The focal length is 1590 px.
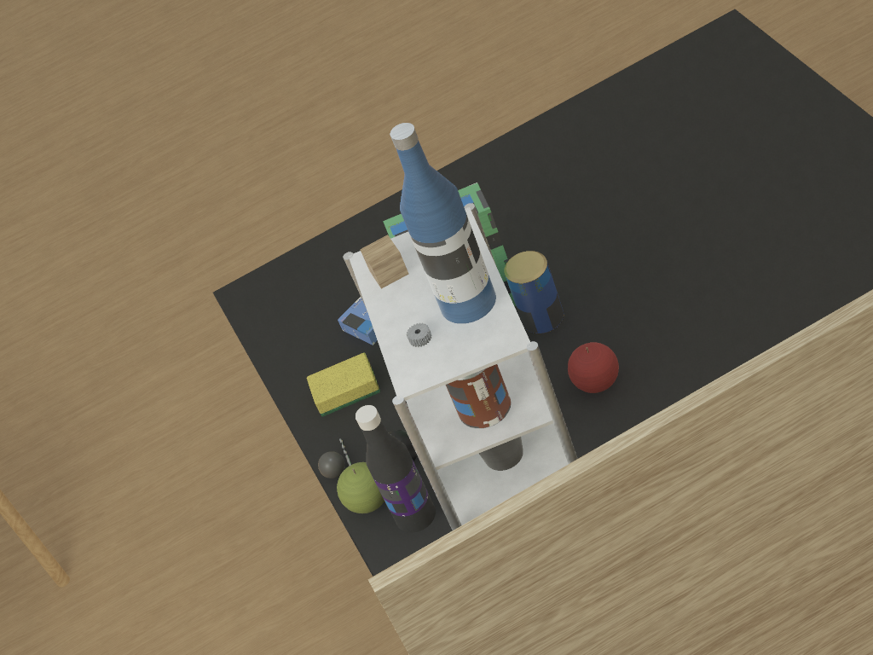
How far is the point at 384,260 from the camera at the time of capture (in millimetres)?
2130

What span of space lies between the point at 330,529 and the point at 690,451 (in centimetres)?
142.0

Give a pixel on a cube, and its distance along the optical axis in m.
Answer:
[384, 261], 2.131 m

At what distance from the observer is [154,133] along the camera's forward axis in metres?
4.200

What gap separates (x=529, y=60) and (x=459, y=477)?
190.9 cm

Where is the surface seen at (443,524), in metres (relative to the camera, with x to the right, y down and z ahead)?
(0.010, 0.278, 2.238)

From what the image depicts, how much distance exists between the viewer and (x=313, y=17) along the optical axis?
14.310 ft

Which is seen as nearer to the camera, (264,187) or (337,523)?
(337,523)

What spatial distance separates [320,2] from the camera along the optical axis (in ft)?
14.439

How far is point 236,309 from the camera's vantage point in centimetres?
266.9

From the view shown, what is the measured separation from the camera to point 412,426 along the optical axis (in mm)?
2037

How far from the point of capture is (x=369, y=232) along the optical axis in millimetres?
2706

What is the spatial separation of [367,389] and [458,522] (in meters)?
0.328

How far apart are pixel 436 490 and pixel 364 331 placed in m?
0.445

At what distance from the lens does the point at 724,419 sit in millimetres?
1808

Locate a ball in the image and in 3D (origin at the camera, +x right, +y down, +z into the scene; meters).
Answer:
(331, 465), at (-0.154, 0.202, 2.326)

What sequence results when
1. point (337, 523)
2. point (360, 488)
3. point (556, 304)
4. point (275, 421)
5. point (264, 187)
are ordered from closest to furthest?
point (360, 488), point (556, 304), point (337, 523), point (275, 421), point (264, 187)

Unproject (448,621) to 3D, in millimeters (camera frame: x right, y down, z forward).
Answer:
(14, 335, 1811)

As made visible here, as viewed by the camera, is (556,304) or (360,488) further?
(556,304)
